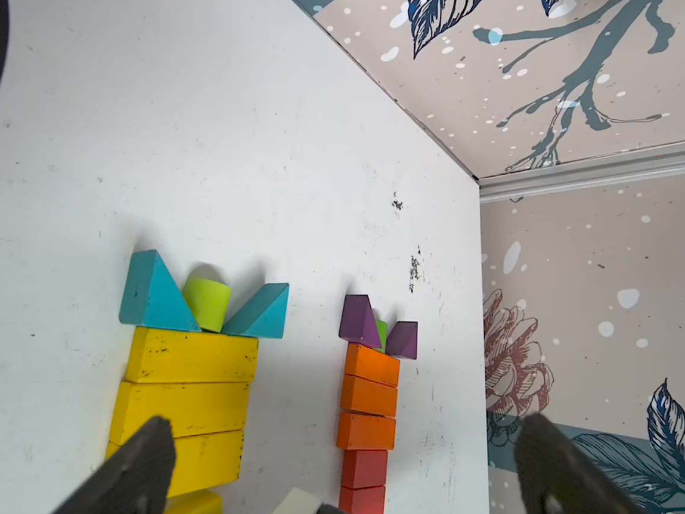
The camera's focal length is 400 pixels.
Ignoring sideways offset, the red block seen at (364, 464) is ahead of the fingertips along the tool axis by 18 centimeters.
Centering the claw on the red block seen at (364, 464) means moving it 2 centimeters right and 31 centimeters down.
